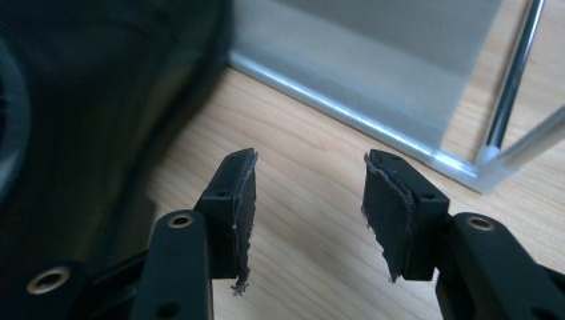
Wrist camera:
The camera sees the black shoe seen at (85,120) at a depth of 161 mm.
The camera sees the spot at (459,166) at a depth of 160 mm.
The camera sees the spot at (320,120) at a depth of 184 mm.
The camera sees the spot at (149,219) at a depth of 151 mm.
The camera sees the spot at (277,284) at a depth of 138 mm.
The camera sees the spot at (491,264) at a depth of 54 mm.
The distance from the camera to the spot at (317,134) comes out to 179 mm.
